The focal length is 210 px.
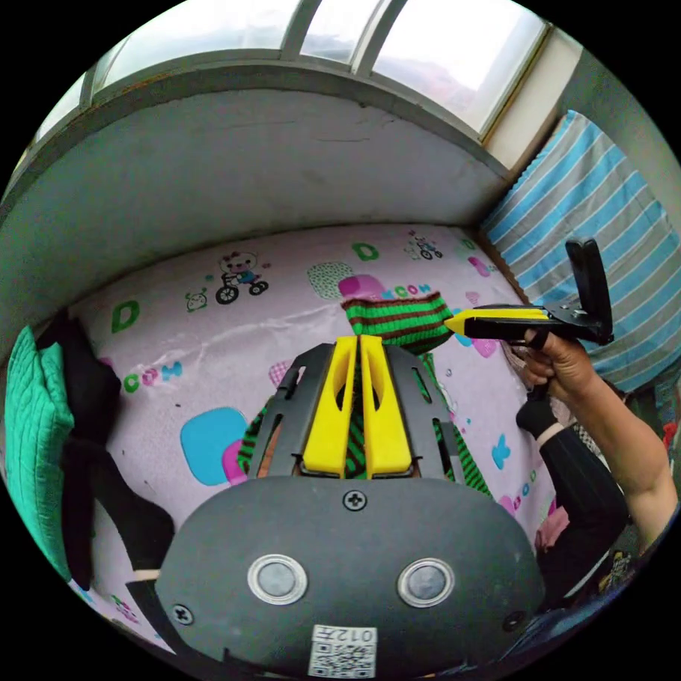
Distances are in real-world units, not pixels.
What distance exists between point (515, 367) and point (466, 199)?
67.5 cm

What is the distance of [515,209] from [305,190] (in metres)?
0.844

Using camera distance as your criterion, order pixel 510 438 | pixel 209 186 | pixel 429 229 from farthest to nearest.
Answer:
pixel 429 229 → pixel 510 438 → pixel 209 186

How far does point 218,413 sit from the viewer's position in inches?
11.09

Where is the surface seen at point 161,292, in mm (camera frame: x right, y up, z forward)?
(-374, 100, 340)

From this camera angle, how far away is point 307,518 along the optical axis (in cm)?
4.2

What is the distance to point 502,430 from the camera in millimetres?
385

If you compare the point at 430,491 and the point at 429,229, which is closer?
the point at 430,491

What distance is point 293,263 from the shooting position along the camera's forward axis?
1.487 ft

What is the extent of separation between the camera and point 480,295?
1.975ft

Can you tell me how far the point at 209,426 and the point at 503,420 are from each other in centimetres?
61.5

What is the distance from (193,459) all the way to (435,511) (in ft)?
1.118

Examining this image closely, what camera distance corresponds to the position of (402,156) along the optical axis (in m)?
0.410

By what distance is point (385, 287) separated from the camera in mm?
486

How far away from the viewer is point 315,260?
1.558ft

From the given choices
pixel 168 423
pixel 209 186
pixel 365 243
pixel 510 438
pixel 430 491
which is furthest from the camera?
pixel 365 243

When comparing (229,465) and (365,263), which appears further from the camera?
(365,263)

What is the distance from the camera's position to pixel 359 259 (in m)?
0.512

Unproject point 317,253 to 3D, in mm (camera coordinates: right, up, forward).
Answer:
(-56, 211, 487)

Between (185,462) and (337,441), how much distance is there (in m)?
0.319

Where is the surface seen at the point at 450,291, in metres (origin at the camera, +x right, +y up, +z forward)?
(0.318, 0.143, 0.554)

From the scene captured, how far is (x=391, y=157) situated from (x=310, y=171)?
8.52 inches

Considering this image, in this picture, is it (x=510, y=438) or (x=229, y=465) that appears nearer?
(x=229, y=465)
